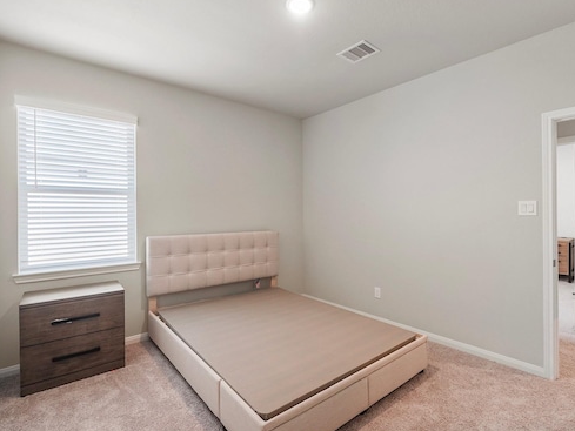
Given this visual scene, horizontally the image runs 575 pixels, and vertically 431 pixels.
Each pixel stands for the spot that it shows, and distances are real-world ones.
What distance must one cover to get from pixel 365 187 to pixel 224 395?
2716mm

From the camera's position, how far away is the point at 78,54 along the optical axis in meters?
2.79

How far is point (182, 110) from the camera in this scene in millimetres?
3486

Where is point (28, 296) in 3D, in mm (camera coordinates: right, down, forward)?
(-2034, 642, 2549)

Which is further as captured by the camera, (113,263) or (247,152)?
(247,152)

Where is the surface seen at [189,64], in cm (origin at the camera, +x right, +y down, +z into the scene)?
(-88, -139, 293)

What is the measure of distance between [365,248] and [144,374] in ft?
8.45

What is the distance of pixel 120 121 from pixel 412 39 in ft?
8.91

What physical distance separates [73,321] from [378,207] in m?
3.06

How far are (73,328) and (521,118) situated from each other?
3908mm

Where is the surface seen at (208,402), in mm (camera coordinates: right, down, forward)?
(-485, 1167, 1962)

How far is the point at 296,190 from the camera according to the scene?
4546 mm

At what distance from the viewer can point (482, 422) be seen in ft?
6.17

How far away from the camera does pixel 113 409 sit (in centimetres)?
213

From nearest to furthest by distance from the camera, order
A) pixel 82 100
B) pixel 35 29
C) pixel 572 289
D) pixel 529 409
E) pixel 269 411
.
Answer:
pixel 269 411 → pixel 529 409 → pixel 35 29 → pixel 82 100 → pixel 572 289

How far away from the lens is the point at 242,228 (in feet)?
12.9

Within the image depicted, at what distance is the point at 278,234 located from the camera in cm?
418

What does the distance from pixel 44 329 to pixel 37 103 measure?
1833 mm

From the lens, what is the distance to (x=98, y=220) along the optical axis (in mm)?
3032

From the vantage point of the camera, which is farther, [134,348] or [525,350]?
[134,348]

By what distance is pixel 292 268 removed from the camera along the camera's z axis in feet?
14.8

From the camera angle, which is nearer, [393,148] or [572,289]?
[393,148]

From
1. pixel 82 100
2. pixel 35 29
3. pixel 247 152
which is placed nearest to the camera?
pixel 35 29
